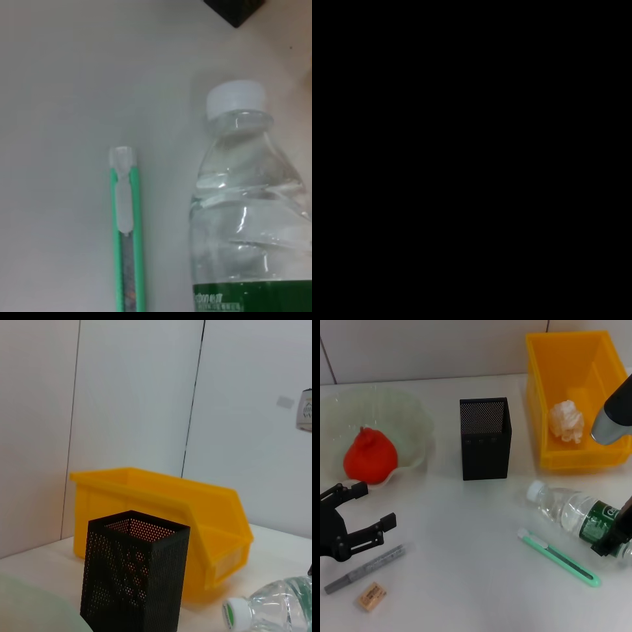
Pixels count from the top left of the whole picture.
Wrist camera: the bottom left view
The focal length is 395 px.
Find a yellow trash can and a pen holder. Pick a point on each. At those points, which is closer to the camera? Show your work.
Yellow trash can: pixel (179, 508), depth ~ 43.5 cm
Pen holder: pixel (134, 577), depth ~ 33.4 cm
Comparison: 33.4 < 43.5
Closer: pen holder
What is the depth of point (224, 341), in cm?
84.7
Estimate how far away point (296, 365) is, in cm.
77.8
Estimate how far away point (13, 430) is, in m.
0.493
